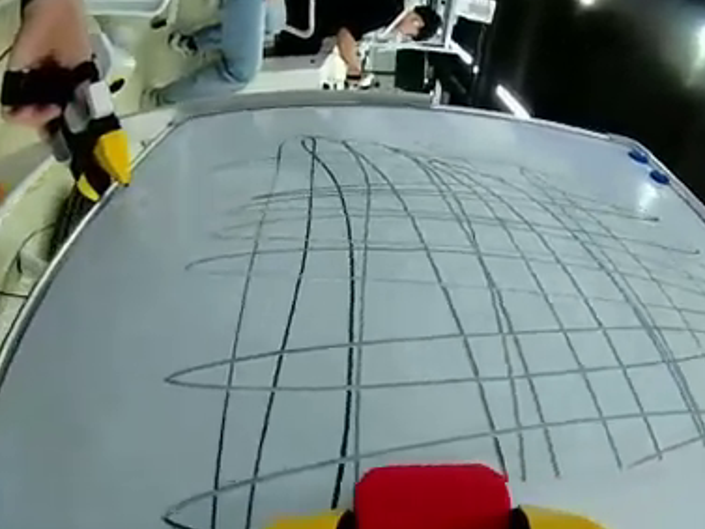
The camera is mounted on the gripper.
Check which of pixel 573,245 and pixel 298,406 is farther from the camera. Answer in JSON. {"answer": "pixel 573,245"}
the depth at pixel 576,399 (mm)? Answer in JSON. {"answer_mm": 146}
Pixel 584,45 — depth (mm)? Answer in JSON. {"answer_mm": 2404}
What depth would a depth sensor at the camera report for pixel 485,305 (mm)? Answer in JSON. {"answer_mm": 192}
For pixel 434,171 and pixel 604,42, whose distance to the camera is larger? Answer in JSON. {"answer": "pixel 604,42"}
